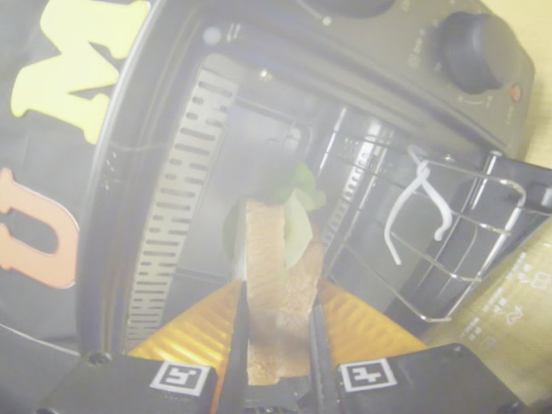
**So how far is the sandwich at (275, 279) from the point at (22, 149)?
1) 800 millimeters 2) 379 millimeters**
1

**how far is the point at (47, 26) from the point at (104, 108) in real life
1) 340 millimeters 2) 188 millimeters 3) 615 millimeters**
1

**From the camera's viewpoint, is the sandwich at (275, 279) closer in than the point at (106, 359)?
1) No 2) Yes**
1

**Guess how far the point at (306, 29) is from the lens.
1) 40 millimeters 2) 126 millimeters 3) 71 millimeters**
3

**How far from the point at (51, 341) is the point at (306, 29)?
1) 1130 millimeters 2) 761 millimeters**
1

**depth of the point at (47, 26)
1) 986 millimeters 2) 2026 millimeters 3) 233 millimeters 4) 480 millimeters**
4

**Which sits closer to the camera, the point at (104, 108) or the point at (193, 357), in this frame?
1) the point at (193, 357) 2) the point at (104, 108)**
1

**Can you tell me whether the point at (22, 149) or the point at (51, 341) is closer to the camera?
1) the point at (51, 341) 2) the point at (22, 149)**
2

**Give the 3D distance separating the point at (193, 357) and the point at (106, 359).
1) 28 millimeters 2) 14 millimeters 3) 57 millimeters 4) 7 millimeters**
1

